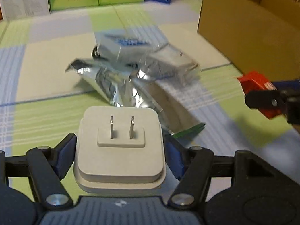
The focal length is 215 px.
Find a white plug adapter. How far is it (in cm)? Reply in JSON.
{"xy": [119, 150], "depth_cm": 11.9}
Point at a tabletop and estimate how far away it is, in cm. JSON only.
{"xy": [10, 81], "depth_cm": 32.3}
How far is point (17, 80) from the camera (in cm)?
32.7
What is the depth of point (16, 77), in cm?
33.1
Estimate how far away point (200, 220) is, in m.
0.050
